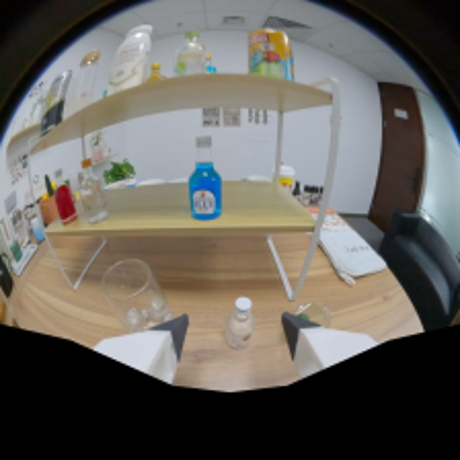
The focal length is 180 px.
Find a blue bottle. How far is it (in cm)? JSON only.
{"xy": [204, 183], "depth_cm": 19.6}
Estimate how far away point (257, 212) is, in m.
0.242
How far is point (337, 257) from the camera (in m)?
0.368
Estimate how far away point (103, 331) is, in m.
0.213
